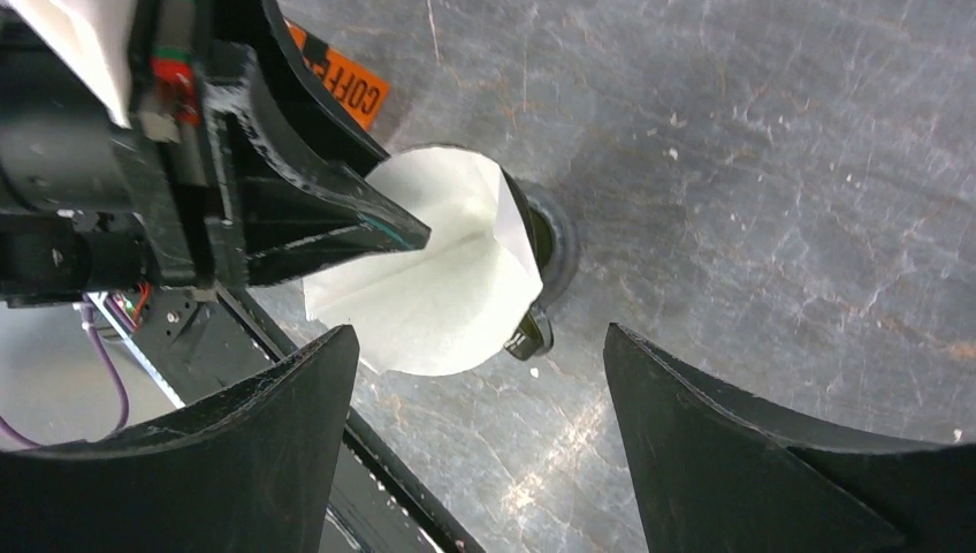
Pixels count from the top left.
the paper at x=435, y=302 left-right relation to gripper	left
the paper range from camera	0.227 m
